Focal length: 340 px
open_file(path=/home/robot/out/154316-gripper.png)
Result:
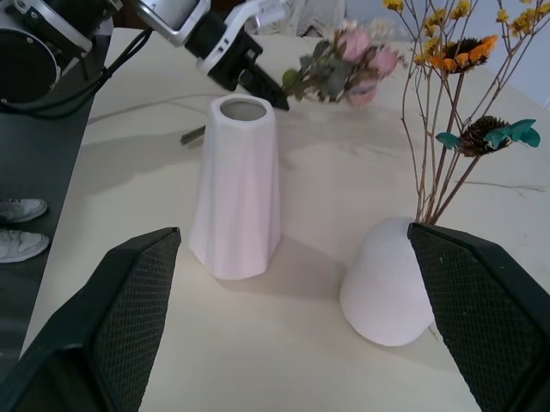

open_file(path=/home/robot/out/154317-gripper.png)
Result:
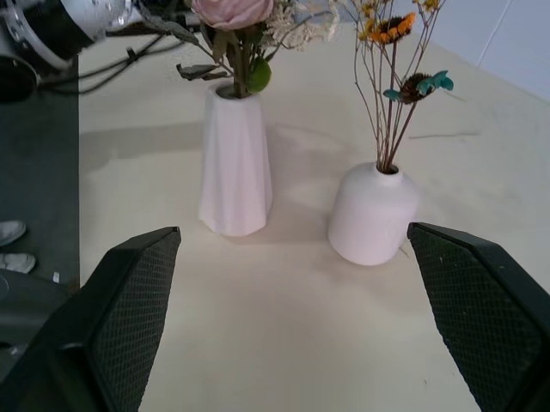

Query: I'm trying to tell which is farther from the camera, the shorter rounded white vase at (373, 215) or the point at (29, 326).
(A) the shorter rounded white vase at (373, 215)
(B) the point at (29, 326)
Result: (B)
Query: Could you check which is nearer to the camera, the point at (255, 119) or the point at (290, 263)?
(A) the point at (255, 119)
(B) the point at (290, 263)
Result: (A)
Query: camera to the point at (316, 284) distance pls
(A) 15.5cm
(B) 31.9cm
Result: (B)
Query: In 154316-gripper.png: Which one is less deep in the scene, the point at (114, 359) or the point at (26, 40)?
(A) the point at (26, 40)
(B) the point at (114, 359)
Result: (B)
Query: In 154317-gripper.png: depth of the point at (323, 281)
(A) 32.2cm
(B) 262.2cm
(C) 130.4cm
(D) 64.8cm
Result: (A)
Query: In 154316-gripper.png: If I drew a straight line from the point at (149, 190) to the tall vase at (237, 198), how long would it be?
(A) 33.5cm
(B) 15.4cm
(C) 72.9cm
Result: (B)
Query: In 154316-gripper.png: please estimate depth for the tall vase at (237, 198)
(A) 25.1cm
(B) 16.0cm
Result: (A)
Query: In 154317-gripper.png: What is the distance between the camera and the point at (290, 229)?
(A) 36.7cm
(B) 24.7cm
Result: (A)
